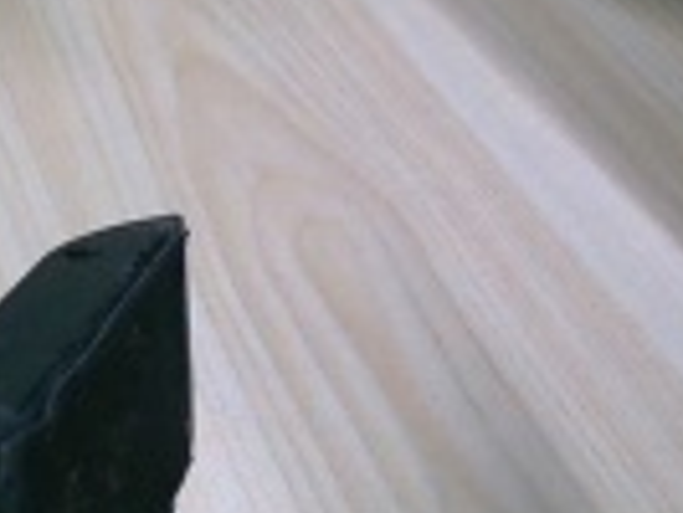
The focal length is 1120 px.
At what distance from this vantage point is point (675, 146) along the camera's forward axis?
192 mm

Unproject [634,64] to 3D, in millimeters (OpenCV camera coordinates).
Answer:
(55, -36, 203)

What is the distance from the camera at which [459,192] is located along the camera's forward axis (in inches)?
7.81

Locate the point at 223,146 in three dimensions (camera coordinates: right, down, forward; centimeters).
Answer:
(-2.2, -2.2, 21.8)

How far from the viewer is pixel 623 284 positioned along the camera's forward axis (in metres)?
0.180

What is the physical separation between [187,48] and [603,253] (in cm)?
10.0

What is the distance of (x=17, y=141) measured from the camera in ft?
0.763

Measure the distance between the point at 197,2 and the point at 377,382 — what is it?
0.332ft

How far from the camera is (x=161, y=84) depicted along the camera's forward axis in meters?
0.231

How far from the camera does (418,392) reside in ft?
0.592

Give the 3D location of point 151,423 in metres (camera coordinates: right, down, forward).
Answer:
(-0.015, 0.013, 0.092)

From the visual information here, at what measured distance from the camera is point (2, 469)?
0.222ft

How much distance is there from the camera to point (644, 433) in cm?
16.7

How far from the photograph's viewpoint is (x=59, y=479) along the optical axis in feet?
0.243

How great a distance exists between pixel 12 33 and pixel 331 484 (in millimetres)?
133
